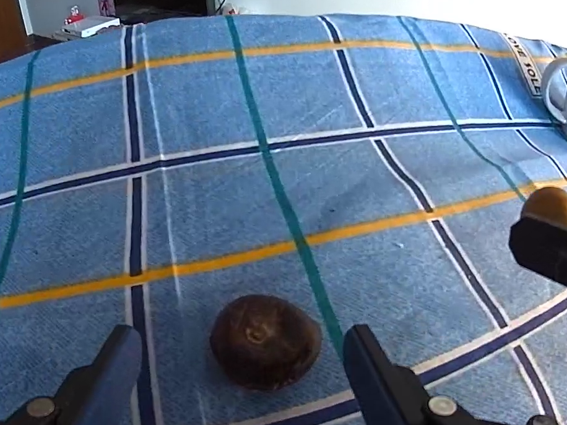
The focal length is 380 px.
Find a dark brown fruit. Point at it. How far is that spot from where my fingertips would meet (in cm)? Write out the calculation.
Where the fingertips would meet: pixel (239, 333), depth ~ 13.1 cm
Dark brown fruit: pixel (265, 350), depth ~ 11.9 cm
Forward = object depth - fingertip depth = 11.9 - 13.1 = -1.2 cm
Right of the fingertips ~ 0.8 cm
Down from the fingertips ~ 0.3 cm
Distance = sqrt(forward**2 + right**2 + down**2) = sqrt((-1.2)**2 + 0.8**2 + 0.3**2) = 1.5 cm
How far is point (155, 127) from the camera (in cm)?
22.5
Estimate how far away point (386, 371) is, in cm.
8.7
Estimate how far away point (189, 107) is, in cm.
23.3
